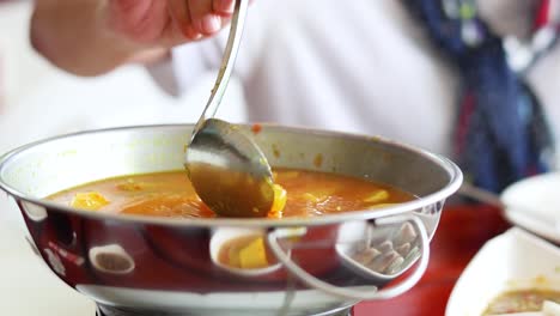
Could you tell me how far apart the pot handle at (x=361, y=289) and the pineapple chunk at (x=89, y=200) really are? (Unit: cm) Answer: 18.8
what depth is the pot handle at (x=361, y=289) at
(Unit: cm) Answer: 70.4
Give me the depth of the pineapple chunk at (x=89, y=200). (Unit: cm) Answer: 78.7
